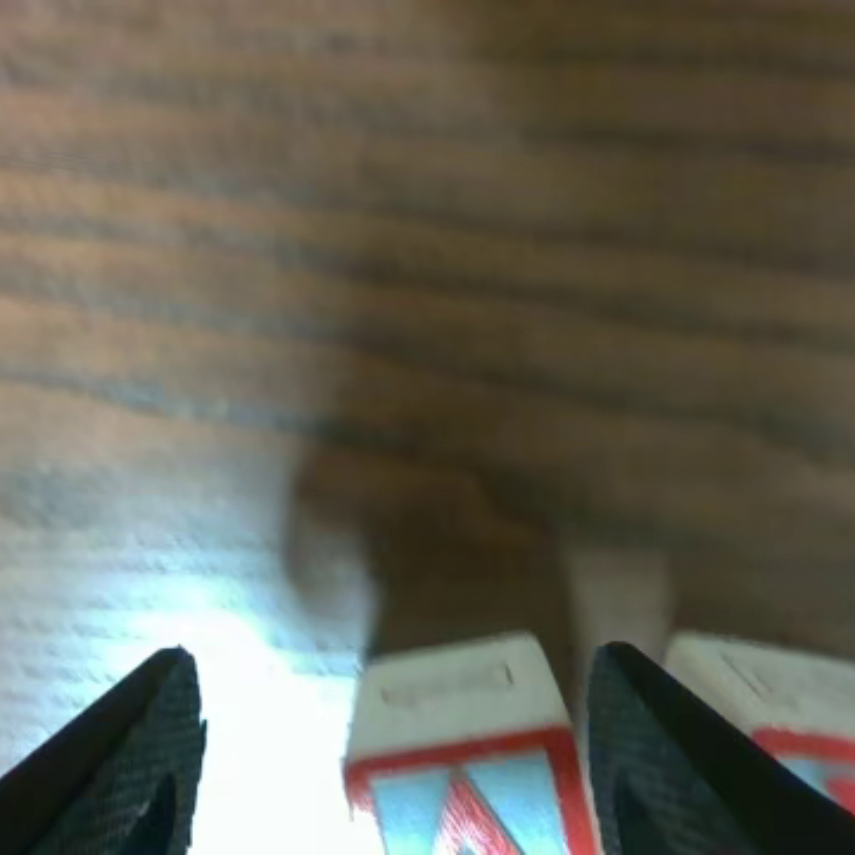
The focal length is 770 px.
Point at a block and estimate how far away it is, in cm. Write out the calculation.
Pixel: (464, 770)
Opposite edges: (345, 780), (572, 741)
Apparent size = sqrt((572 - 345)^2 + (780 - 741)^2) = 230 px
Actual size ≈ 2.9 cm
Distance = focal length * actual size / apparent size = 770 * 2.9 / 230 = 9.7 cm
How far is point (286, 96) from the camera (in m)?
0.120
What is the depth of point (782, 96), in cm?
11.6
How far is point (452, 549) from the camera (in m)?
0.124
